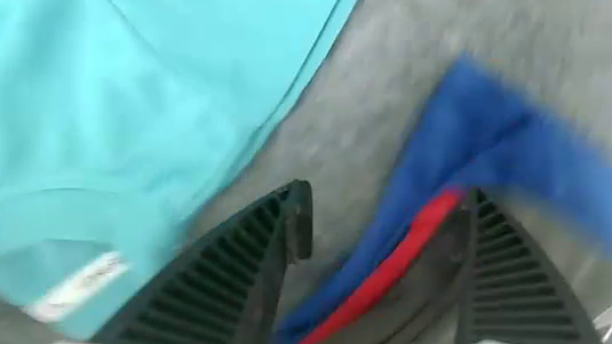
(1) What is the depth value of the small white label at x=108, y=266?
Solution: Approximately 22.1 cm
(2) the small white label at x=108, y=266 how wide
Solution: Approximately 1.3 cm
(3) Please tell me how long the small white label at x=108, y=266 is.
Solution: Approximately 4.4 cm
